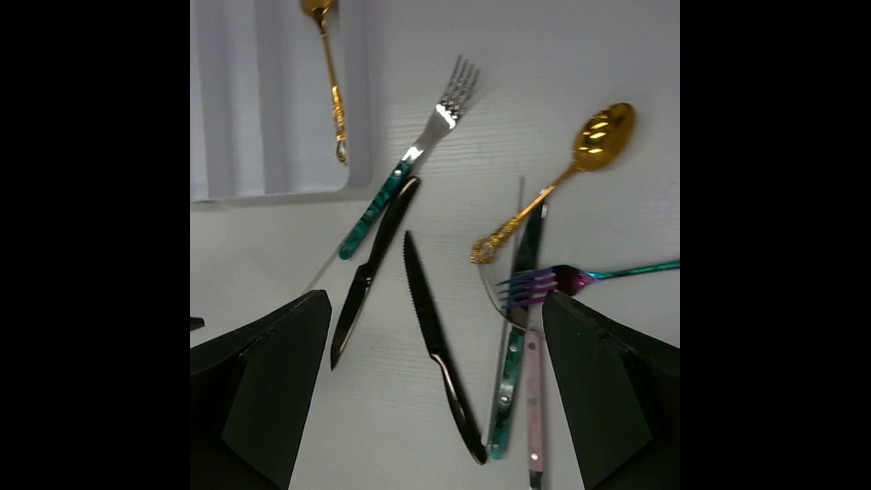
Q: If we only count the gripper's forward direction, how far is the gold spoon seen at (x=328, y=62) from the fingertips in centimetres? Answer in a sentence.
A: Only counting the approach direction, the gold spoon seen at (x=328, y=62) is forward of the fingertip plane by 29 cm.
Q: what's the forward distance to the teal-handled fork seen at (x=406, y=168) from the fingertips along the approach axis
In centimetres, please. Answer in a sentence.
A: Depth-wise, along the approach, the teal-handled fork seen at (x=406, y=168) lies in front of the fingers by 20 cm.
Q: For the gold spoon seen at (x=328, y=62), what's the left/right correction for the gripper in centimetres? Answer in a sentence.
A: The lateral shift required before the jaws line up with the gold spoon seen at (x=328, y=62) is 10 cm left.
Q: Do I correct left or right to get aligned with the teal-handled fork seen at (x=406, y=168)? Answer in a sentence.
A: Relative to the end effector, the teal-handled fork seen at (x=406, y=168) falls on the left.
